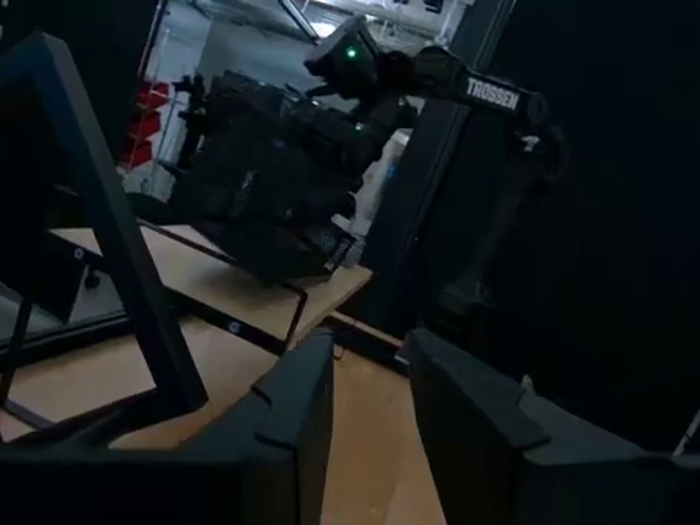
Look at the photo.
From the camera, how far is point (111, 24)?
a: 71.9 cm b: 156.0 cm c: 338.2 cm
b

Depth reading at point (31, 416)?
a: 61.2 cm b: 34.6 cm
b

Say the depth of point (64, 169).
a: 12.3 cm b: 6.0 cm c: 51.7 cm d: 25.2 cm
d

